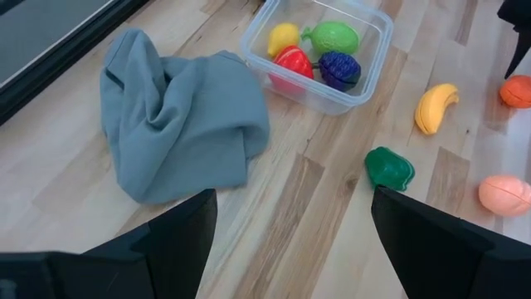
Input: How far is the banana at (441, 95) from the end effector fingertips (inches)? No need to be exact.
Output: 14
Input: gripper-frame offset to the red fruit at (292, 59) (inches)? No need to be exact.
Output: right 1, then up 2, then forward 10
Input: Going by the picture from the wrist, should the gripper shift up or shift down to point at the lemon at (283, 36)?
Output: up
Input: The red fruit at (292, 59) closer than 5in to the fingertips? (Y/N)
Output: N
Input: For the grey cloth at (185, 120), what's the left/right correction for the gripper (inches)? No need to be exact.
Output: left 4
